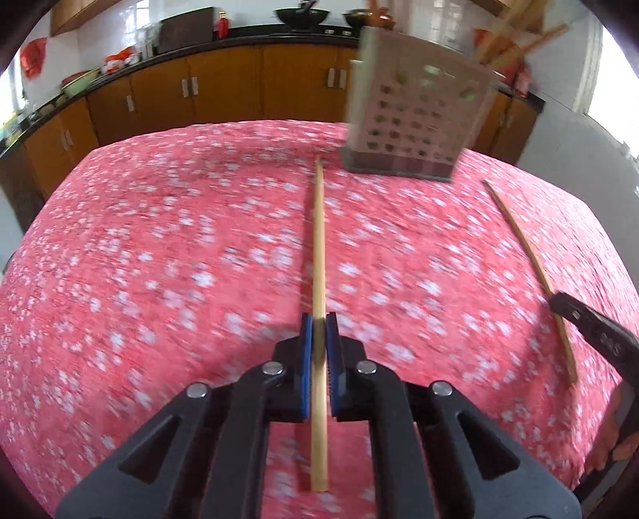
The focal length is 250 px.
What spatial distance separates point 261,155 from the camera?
23.6 centimetres

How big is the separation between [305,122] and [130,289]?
0.951 feet

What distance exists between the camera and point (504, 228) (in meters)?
0.20

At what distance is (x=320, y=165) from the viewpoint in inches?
8.81

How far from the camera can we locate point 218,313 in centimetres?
12.9

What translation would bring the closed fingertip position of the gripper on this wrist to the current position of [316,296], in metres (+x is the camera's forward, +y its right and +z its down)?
(0.005, -0.001, -0.015)

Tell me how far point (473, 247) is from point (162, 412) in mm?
227

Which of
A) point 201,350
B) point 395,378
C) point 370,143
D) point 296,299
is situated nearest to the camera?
point 395,378

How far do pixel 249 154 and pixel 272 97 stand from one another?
1.10 m

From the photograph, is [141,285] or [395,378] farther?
[141,285]

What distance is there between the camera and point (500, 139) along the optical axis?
122.9 cm

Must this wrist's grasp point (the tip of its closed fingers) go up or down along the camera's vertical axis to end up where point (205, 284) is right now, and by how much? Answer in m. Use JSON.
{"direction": "up", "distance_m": 0.020}

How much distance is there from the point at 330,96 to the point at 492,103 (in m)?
1.06

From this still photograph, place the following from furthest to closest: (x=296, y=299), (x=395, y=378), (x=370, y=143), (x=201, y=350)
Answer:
(x=370, y=143)
(x=296, y=299)
(x=201, y=350)
(x=395, y=378)

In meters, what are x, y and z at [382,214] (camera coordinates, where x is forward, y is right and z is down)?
(0.193, 0.052, -0.038)

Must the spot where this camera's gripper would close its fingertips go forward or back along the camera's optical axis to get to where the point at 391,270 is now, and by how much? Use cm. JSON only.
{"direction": "forward", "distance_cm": 2.7}

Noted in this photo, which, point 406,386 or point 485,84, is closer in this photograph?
point 406,386

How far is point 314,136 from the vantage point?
271 millimetres

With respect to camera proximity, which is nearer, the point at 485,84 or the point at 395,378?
the point at 395,378

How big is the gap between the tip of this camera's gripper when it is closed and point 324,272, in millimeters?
33

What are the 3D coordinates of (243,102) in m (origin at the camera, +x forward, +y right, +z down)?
(1.044, -0.392, -0.822)

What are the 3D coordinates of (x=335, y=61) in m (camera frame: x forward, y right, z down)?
(0.910, 0.081, -0.979)

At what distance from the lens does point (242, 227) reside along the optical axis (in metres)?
0.17

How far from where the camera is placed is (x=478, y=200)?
23.1 centimetres

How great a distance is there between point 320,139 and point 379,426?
0.29 meters

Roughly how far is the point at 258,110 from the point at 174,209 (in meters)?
1.21

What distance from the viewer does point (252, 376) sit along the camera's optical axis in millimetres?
72
